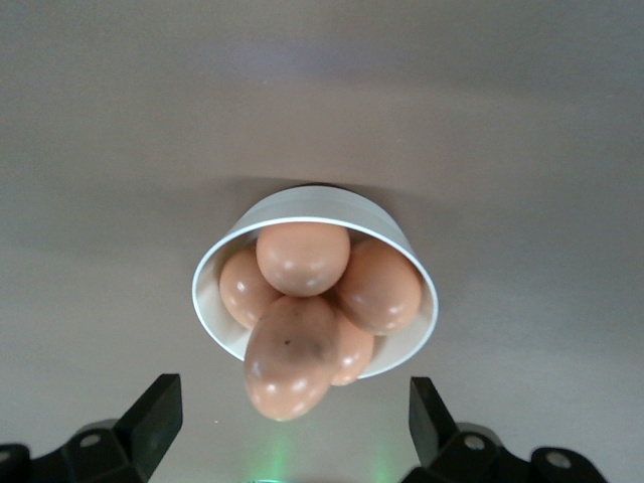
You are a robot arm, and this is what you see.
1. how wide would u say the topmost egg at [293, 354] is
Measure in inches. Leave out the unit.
1.5
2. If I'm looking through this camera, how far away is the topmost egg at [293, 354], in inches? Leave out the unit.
6.1
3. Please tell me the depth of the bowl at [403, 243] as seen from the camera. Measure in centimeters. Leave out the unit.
17.6
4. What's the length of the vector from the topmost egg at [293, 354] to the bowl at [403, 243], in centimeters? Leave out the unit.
6.8
